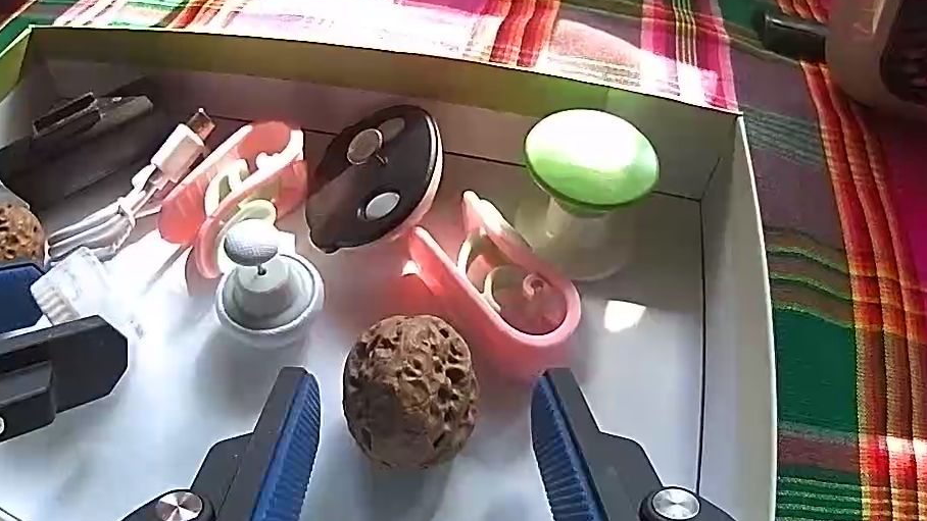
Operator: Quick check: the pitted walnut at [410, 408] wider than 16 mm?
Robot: yes
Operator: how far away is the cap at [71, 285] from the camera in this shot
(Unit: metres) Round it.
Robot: 0.13 m
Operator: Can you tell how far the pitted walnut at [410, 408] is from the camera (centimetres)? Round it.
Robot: 11 cm
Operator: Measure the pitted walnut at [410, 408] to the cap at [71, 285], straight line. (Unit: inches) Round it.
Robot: 3 in
